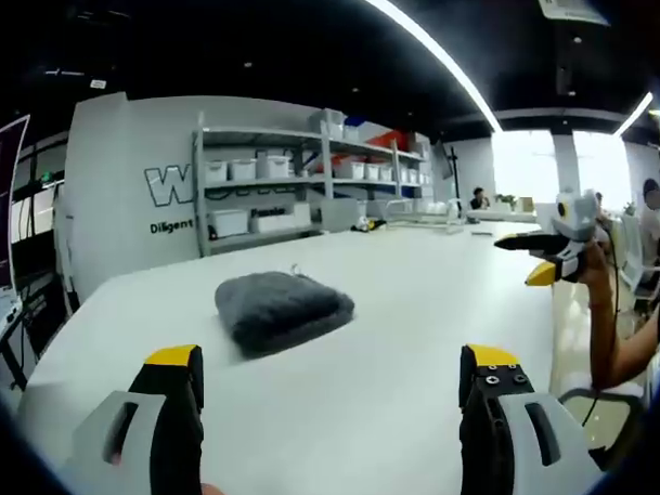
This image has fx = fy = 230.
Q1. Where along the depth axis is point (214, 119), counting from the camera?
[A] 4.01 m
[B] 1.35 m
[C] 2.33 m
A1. C

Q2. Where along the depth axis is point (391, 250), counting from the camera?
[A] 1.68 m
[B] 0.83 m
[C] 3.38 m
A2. B

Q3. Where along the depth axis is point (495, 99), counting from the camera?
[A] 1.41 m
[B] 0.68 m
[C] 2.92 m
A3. C

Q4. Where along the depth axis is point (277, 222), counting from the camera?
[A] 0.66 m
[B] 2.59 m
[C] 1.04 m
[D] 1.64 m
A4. B

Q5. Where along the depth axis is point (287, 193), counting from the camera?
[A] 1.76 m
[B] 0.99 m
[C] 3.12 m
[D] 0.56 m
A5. C

